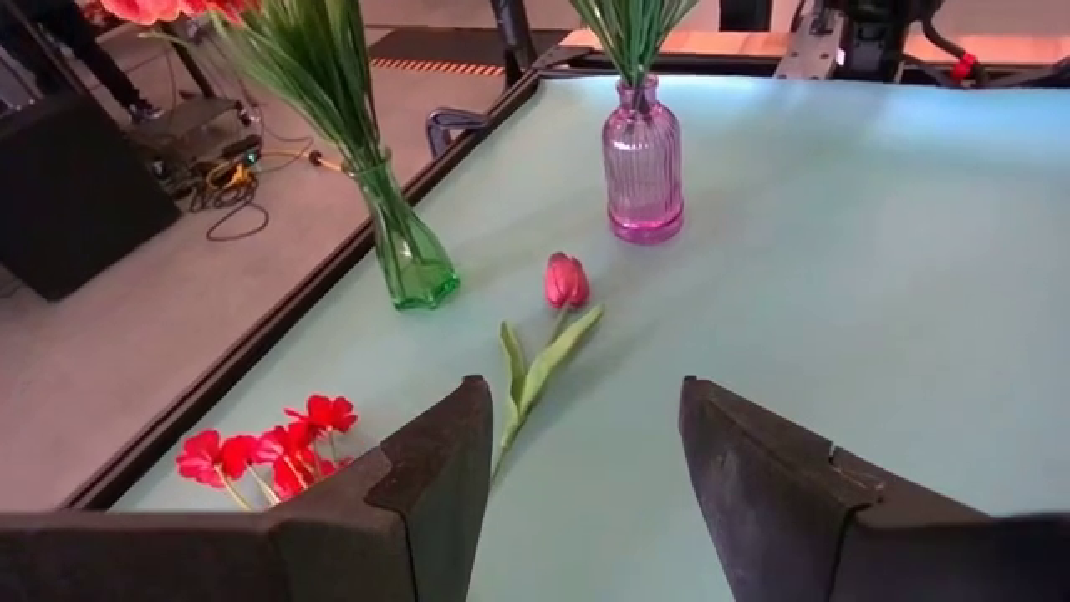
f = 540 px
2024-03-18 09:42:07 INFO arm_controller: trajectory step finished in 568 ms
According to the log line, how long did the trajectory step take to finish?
The trajectory step took 568 ms to finish.
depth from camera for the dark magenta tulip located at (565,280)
Approximately 408 millimeters.
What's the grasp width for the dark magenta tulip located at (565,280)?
Approximately 33 millimeters.
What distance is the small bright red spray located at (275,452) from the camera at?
Approximately 334 millimeters.
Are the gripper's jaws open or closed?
They are open.
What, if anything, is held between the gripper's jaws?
The gripper isn't holding anything.
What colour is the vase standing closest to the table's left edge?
The vase is green.
